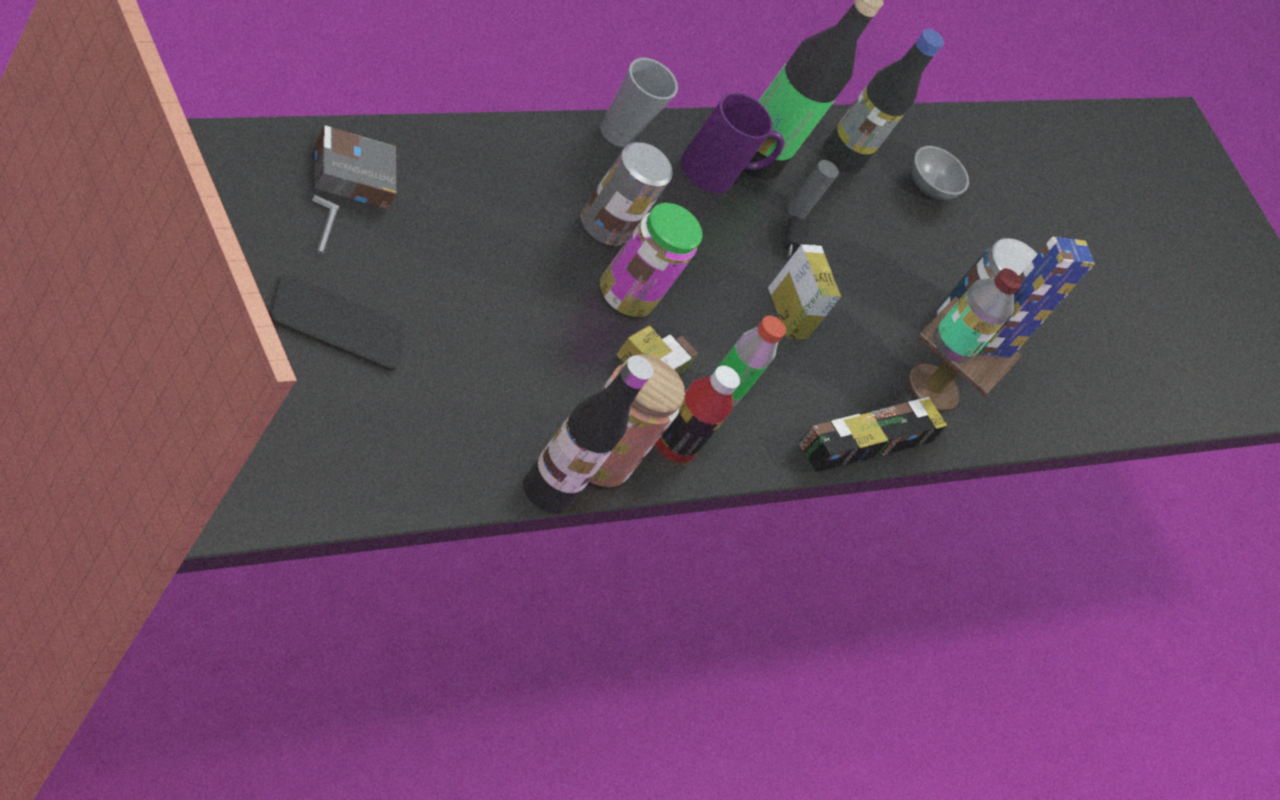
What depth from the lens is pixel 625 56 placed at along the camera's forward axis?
5.12 metres

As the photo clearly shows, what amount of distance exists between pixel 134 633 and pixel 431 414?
1.384 feet

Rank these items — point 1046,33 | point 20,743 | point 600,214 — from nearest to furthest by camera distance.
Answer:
point 20,743
point 600,214
point 1046,33

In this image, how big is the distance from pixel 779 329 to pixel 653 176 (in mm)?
241

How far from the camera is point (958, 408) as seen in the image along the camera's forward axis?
3779 mm

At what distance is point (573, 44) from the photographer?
5079 millimetres

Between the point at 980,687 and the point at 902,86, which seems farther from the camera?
the point at 980,687

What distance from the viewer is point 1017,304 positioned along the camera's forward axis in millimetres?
3647

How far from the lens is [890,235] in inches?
154.34

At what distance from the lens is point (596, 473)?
339.8cm

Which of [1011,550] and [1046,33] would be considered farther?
[1046,33]

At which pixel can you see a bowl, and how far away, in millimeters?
[939,173], 4031 millimeters

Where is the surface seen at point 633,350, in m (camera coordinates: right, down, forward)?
(-0.008, -0.057, 3.539)

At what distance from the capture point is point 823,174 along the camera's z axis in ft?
12.46

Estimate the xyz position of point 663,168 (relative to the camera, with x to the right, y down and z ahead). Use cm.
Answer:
(2.8, -27.2, 360.4)

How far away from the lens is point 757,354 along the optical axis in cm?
352.5

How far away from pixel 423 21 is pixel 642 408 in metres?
1.77

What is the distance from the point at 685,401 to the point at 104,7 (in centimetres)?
80.0

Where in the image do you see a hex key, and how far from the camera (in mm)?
[328, 221], 3465 mm
